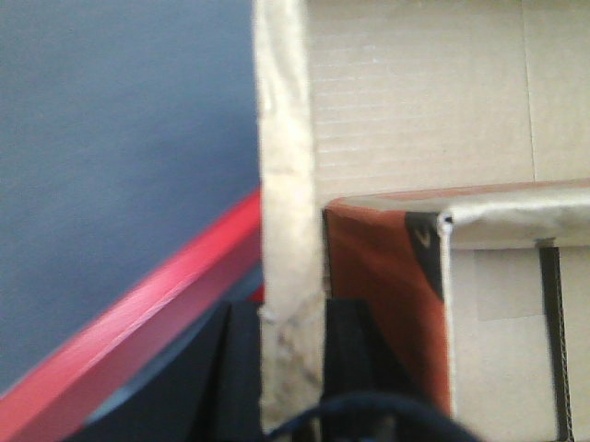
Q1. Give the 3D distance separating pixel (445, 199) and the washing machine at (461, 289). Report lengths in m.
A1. not in this picture

